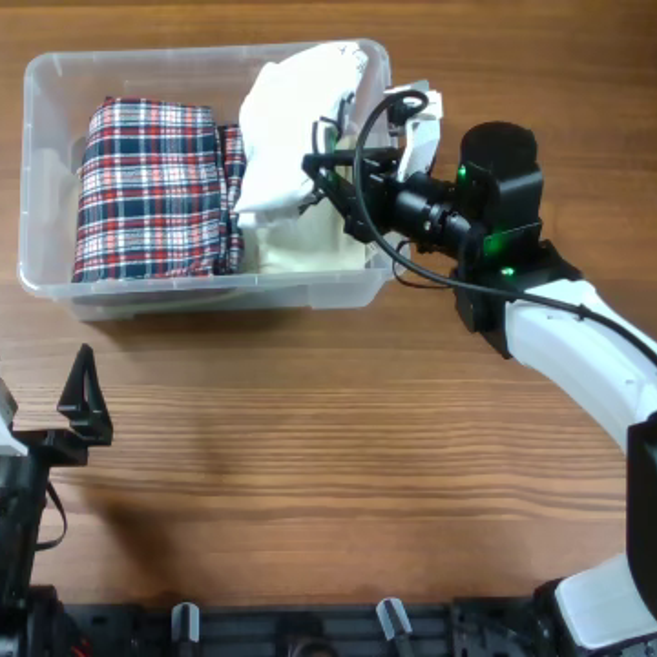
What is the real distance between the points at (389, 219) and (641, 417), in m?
0.312
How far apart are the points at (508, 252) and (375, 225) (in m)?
0.117
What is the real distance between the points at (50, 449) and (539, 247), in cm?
43.3
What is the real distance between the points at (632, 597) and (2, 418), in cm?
49.6
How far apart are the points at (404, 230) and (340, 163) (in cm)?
8.7
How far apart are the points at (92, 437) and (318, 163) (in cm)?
32.1
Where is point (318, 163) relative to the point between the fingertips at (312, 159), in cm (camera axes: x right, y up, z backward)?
0.4, -0.6, 1.4
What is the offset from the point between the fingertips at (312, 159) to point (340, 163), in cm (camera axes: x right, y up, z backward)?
2.3, -1.0, 3.5
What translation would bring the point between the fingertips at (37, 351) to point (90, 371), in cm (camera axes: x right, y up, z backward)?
5.2, -1.7, 1.8
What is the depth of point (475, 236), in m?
0.688
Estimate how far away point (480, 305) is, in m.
0.649
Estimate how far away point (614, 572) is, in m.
0.577
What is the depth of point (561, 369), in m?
0.580
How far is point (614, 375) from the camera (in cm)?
51.5
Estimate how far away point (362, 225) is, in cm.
72.0
